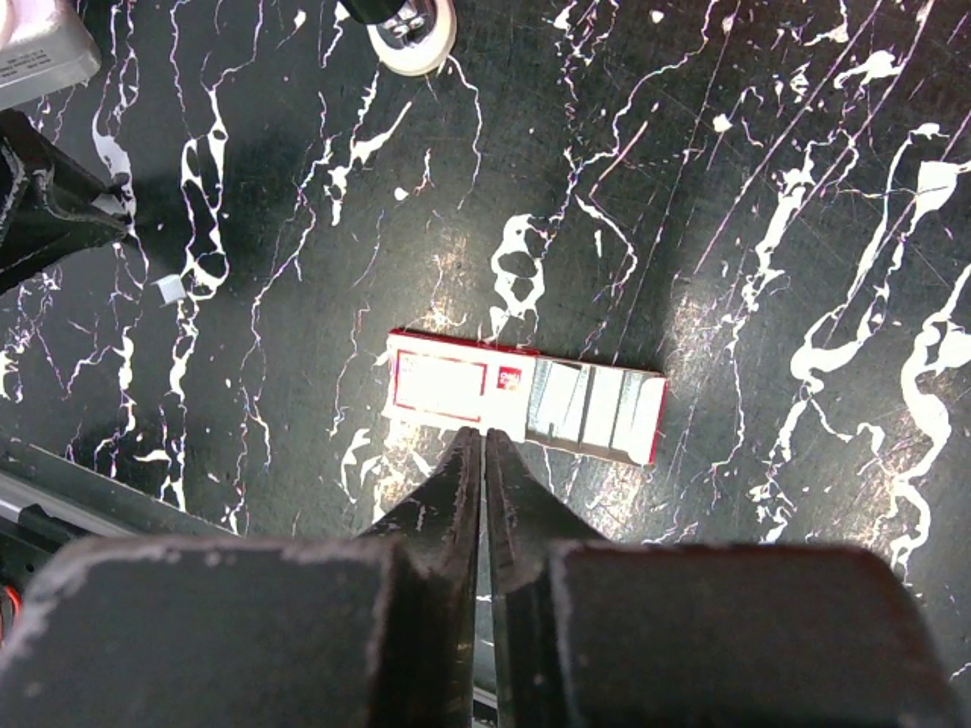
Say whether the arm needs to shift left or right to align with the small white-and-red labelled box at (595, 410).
right
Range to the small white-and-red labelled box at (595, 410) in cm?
25.6
